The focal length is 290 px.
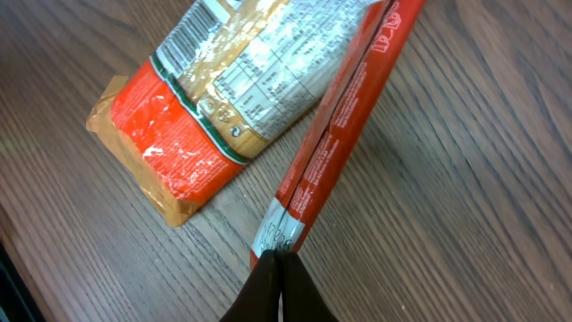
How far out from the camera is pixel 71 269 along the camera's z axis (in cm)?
22.1

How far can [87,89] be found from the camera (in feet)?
0.67

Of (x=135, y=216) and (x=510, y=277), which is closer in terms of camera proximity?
(x=510, y=277)

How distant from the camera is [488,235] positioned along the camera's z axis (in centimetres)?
14.7

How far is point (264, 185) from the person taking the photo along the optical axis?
175mm

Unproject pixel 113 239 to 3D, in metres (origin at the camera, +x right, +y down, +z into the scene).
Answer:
(-0.123, 0.057, 0.208)

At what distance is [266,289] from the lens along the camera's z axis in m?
0.07

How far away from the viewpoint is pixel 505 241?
146 mm

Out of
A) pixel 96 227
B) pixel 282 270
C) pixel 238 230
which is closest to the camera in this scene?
pixel 282 270

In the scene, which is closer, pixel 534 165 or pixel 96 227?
pixel 534 165

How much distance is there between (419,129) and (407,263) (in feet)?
0.24

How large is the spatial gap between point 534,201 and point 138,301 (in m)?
0.25

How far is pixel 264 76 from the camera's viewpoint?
140 mm

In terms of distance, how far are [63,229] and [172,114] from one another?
0.15 m

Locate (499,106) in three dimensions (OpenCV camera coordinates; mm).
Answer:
(106, -26, 142)

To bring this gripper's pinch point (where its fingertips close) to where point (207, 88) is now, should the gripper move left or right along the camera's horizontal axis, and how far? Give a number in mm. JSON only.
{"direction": "left", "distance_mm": 38}

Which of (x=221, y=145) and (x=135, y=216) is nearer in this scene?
(x=221, y=145)

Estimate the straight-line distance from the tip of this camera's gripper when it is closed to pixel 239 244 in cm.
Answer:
9.4

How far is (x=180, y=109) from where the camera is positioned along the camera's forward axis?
15.2 cm

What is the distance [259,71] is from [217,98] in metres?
0.03

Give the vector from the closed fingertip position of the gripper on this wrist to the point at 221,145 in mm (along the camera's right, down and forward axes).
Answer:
(-32, -42, 54)

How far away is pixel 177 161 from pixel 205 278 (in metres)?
0.09

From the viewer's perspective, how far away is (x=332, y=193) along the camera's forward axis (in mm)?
166

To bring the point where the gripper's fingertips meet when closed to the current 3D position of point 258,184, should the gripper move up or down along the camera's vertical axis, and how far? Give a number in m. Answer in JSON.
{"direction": "up", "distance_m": 0.020}

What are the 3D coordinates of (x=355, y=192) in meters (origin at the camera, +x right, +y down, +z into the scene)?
(0.040, 0.018, 0.162)

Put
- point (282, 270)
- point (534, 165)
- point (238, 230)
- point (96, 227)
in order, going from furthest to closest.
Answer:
point (96, 227) > point (238, 230) > point (534, 165) > point (282, 270)

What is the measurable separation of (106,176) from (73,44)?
9.6 cm
